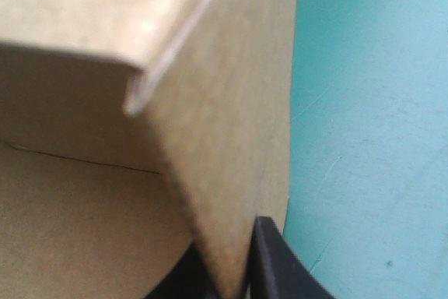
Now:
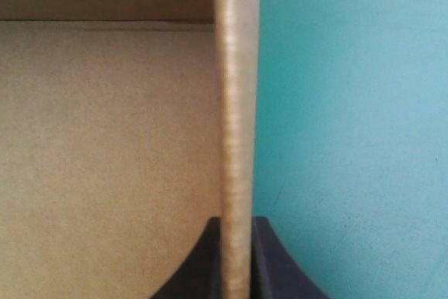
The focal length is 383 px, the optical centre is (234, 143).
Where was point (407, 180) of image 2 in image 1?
[402, 52]
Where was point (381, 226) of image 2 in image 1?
[352, 107]
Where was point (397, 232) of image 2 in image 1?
[374, 116]
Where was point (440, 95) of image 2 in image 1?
out of view
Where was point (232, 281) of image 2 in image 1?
moved
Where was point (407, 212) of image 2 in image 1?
[395, 91]
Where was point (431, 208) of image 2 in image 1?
[431, 88]
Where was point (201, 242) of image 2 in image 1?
on the gripper
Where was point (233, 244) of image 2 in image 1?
moved
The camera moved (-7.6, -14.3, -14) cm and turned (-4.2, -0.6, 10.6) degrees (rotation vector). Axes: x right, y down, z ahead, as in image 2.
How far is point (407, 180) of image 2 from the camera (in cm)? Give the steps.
In image 1: (402, 52)
Lens distortion: small
Without the rotation = (402, 52) rotated by (4.2, 0.6, -10.6) degrees = (388, -9)
Disparity in y = -9 - 180 = -189 px
Pixels from centre = -9 - 143 = -152 px
Depth = (focal length * move down - pixels from centre * move ahead) / disparity = (383 * (-14.3) - (-152) * (-14)) / (-189) = (-5476.9 - 2128) / (-189) = -7604.9 / (-189) = 40.2 cm
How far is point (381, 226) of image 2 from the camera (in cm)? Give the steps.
In image 1: (352, 107)
Lens distortion: small
Without the rotation = (352, 107) rotated by (4.2, 0.6, -10.6) degrees = (346, 57)
Disparity in y = 57 - 226 = -169 px
Pixels from centre = 57 - 143 = -86 px
Depth = (focal length * move down - pixels from centre * move ahead) / disparity = (383 * (-14.3) - (-86) * (-14)) / (-169) = (-5476.9 - 1204) / (-169) = -6680.9 / (-169) = 39.5 cm
